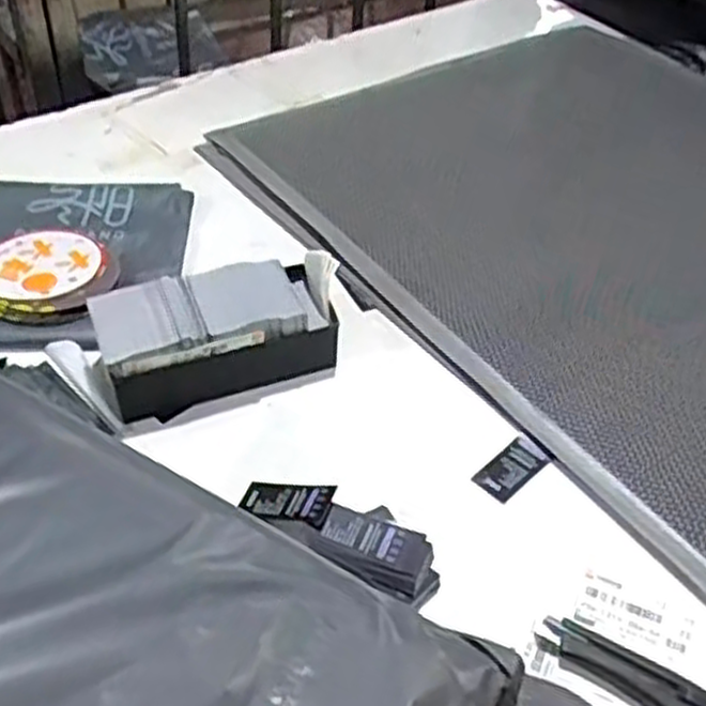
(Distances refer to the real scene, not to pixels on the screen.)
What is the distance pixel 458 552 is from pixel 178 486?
265mm

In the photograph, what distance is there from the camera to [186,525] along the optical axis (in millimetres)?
501

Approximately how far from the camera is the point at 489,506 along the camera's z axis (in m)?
0.753

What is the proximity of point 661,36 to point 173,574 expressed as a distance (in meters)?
1.364

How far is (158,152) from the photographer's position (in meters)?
1.136

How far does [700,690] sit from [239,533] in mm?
362

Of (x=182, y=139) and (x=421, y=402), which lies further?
(x=182, y=139)

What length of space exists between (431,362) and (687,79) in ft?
2.563

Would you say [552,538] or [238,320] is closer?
[552,538]

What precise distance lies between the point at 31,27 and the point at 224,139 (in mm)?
339

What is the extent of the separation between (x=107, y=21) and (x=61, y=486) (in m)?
1.922

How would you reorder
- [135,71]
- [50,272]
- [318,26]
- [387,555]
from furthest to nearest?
1. [318,26]
2. [135,71]
3. [50,272]
4. [387,555]

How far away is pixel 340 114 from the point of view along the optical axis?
121.6 cm

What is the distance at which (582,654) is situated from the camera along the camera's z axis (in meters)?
0.647

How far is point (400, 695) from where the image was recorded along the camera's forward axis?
0.440m

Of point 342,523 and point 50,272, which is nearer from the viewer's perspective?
point 342,523

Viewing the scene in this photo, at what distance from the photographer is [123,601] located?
1.447 ft

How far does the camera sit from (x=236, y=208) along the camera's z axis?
1.071 m

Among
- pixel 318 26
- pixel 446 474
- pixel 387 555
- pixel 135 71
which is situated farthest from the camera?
pixel 318 26

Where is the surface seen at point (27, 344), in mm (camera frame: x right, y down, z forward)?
(-321, -8, 862)

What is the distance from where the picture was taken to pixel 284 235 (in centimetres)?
101.5

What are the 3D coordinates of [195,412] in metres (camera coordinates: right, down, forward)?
(-0.148, 0.055, 0.818)

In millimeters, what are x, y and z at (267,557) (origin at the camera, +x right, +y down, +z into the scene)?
(-48, 115, 491)
